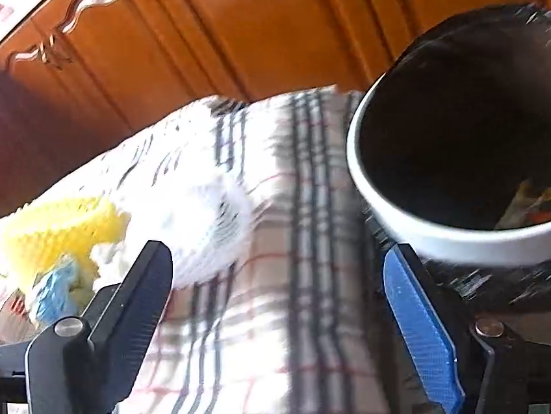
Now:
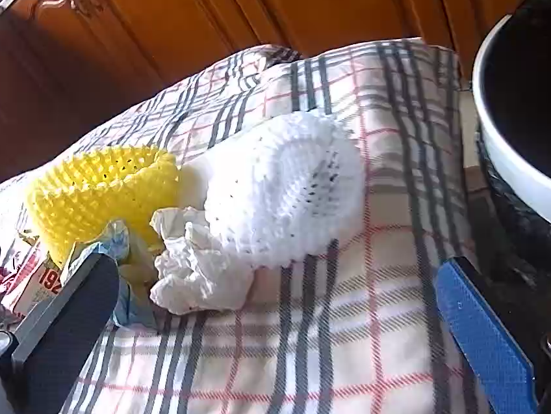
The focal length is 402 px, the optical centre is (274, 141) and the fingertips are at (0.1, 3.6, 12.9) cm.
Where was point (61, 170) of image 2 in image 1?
[25, 216]
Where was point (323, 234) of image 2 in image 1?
[217, 261]
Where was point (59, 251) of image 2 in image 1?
[24, 281]
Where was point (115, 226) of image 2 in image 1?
[65, 259]
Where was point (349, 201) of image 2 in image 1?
[239, 234]
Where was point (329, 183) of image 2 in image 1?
[226, 220]
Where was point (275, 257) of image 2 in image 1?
[186, 281]
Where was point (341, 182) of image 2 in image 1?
[234, 220]
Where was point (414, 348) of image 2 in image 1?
[277, 348]
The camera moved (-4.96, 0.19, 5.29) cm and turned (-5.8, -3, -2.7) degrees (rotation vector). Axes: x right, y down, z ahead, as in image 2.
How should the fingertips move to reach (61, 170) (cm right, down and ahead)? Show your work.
Same point in image 1: (25, 216)
Lens distortion: too large to triangulate
Depth ≈ 25.1 cm
Right of the camera ≈ -14.8 cm
Down from the camera ≈ 2.0 cm
From the fingertips = (right, down, depth) - fingertips = (-14.8, 2.0, 25.1) - (0.1, 3.6, 12.9) = (-14.9, -1.6, 12.2) cm
If I closed now, would that point be between the fingertips? no
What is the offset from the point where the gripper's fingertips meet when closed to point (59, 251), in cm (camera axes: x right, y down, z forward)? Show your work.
Same point in image 1: (24, 281)
Lens distortion: too large to triangulate
Depth ≈ 23.2 cm
Right of the camera ≈ -14.3 cm
Down from the camera ≈ 7.3 cm
From the fingertips = (right, down, depth) - fingertips = (-14.3, 7.3, 23.2) - (0.1, 3.6, 12.9) = (-14.4, 3.7, 10.3) cm
If I closed now, would that point be between the fingertips? no
